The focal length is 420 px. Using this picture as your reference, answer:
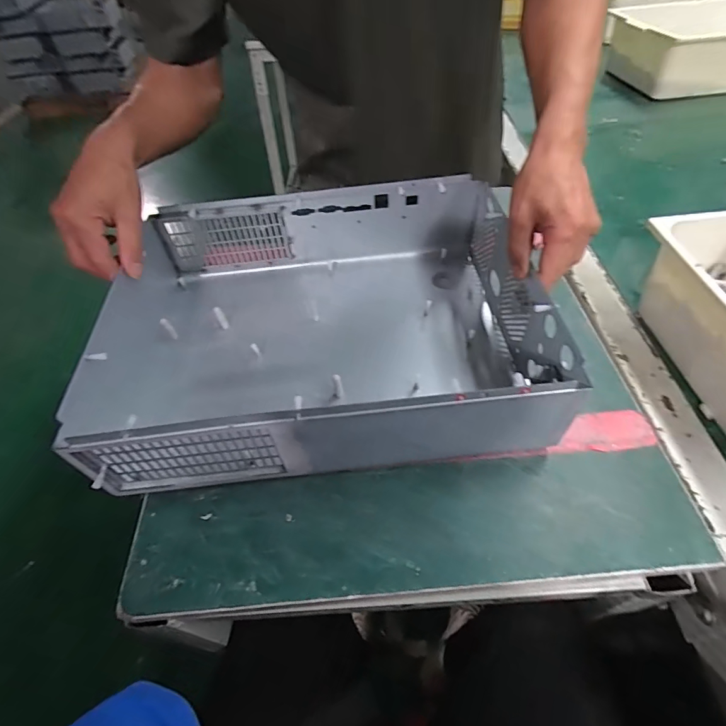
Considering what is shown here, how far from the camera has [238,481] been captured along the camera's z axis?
399mm

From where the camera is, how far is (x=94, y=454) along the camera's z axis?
13.25 inches

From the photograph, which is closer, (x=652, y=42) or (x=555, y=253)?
(x=555, y=253)

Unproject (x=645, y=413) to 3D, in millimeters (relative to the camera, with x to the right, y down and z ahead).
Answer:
(294, 52, 439)

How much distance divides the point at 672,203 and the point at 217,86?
0.711 metres

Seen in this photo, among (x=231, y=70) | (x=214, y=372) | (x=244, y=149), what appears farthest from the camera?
(x=244, y=149)

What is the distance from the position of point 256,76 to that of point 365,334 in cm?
124.6

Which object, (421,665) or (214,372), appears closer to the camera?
(214,372)

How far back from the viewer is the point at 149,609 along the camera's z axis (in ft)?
1.108

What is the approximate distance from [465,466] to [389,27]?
48.1 cm

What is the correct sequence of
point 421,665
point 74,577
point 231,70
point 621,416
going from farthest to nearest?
point 231,70, point 74,577, point 421,665, point 621,416

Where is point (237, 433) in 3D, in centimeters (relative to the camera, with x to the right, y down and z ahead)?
(-10.0, 5.6, 33.8)

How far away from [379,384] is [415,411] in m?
0.130

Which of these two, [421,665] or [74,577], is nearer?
[421,665]

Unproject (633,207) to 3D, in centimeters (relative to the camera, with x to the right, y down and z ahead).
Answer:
(44.0, -25.4, 68.6)

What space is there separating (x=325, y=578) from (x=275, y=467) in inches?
4.07

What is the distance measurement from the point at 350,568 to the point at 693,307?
42.9 centimetres

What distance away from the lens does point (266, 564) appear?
361mm

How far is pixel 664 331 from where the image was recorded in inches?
19.46

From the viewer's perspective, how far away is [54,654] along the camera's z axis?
1.259 meters

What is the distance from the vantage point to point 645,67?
2.969 ft

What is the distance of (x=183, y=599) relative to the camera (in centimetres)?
34.2

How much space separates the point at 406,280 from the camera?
0.561m
